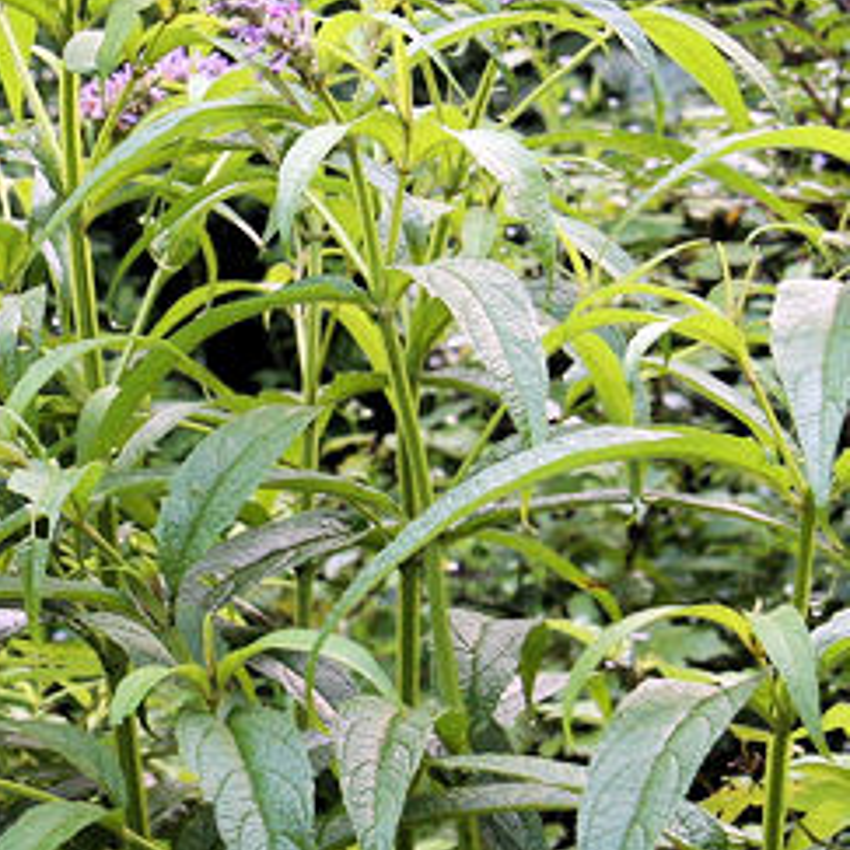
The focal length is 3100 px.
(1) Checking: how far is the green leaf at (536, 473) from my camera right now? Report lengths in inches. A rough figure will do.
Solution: 30in.
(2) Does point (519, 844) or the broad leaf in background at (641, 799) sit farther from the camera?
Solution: Point (519, 844).
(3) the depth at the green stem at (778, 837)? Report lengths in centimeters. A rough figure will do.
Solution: 81cm.
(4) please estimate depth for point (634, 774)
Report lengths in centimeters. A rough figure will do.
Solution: 76cm.
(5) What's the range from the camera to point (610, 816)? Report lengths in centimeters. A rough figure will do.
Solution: 76cm.
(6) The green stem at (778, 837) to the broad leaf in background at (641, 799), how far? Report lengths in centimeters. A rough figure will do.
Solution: 7cm.
